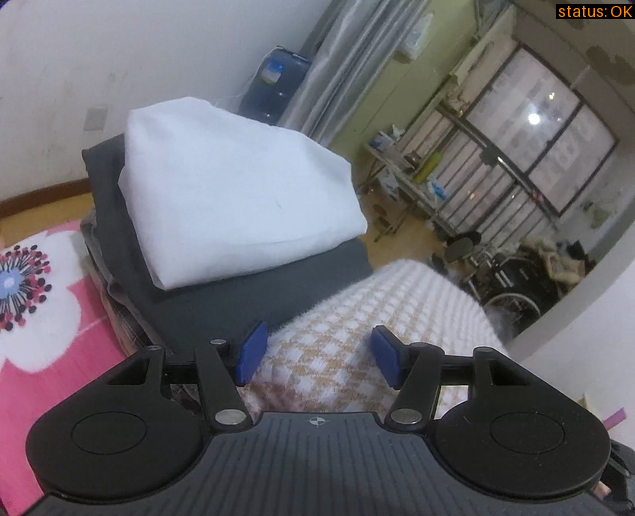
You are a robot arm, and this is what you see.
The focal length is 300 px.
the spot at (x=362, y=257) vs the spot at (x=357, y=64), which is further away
spot at (x=357, y=64)

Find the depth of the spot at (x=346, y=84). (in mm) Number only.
1072

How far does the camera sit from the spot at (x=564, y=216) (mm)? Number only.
2041

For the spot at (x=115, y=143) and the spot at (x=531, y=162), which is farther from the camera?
spot at (x=531, y=162)

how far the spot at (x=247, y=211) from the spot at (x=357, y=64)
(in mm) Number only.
1136

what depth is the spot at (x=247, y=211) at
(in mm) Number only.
204

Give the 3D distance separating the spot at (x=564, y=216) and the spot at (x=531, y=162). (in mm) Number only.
588

